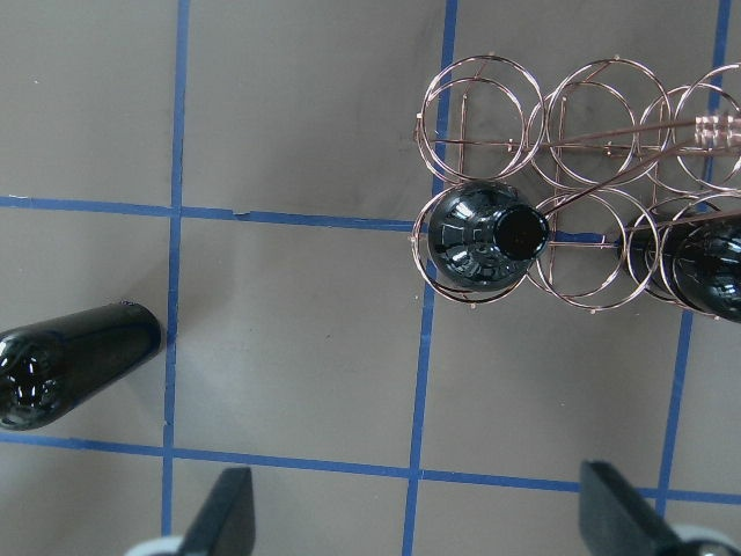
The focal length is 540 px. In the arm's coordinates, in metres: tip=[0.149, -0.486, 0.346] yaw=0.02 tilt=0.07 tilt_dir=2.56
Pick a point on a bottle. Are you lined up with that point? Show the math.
Bottle: at (58, 361)
Going straight down, the gripper lands at: (409, 320)
Gap right in the image ≈ -0.240 m
Gap up in the image ≈ -0.006 m
Image right, in the arm's axes = (cos(yaw), sin(yaw)) = (cos(0.02), sin(0.02)) = (1.000, 0.020)
Image up, in the arm's axes = (-sin(yaw), cos(yaw)) = (-0.020, 1.000)
Move = gap right × image right + gap up × image up = -0.240 × (1.000, 0.020) + (-0.006) × (-0.020, 1.000) = (-0.240, -0.011) m
Goal = tip + move = (0.149, -0.486) + (-0.240, -0.011) = (-0.091, -0.497) m
Length of the move = √((-0.240)² + (-0.011)²) = 0.240 m
Lined up (within 0.02 m)? 0.240 ≥ 0.02, so no
